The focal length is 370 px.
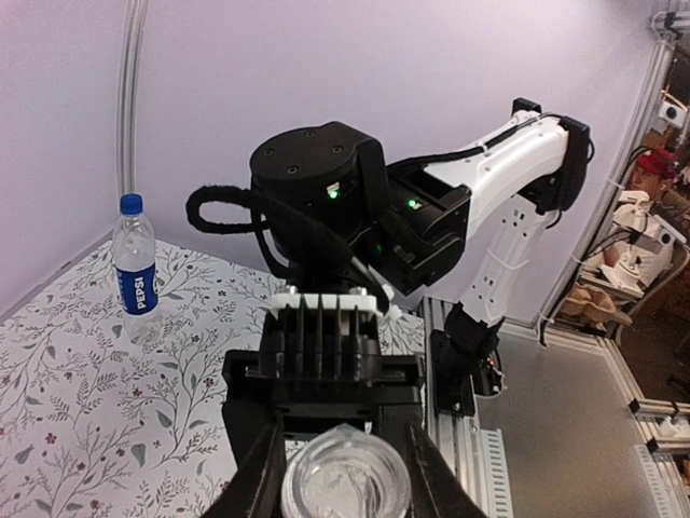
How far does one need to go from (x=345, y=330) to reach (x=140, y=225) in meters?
0.419

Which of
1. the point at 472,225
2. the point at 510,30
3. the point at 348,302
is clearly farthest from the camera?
the point at 510,30

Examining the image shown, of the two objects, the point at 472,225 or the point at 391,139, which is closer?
the point at 472,225

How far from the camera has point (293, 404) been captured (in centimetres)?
15.4

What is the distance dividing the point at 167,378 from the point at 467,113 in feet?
2.140

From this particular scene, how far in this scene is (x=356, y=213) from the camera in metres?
0.197

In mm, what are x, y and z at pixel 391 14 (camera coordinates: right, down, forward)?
(87, -414, 539)

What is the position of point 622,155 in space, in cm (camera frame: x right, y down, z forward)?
(55.2, -19.4, 55.9)

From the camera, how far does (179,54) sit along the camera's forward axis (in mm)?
620

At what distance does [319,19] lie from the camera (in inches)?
22.11

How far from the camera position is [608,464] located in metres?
0.456

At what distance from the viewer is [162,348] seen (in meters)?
0.511

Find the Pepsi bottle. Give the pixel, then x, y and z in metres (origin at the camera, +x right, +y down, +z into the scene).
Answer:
[135,271], at (-0.274, 0.022, 0.436)

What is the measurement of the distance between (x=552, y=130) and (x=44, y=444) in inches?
27.13

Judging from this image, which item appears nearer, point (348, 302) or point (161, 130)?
point (348, 302)

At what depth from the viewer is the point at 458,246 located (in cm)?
25.0

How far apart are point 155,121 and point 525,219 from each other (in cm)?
73.4

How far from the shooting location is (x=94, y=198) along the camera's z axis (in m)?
0.670
